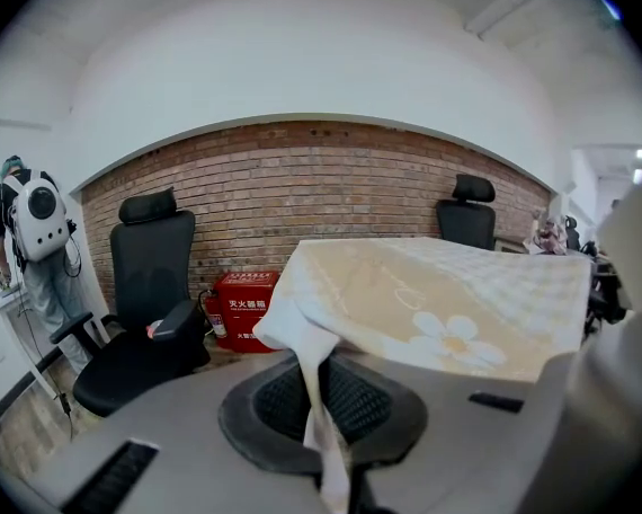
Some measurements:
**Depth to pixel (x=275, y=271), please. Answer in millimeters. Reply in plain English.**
Pixel (x=275, y=271) is at a depth of 1121 millimetres.

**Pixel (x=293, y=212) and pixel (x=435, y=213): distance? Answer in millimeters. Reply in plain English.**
distance from pixel (x=293, y=212) to pixel (x=435, y=213) is roughly 1018 millimetres

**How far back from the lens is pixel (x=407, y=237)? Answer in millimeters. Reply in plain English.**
In camera coordinates, pixel (x=407, y=237) has a depth of 1144 millimetres.

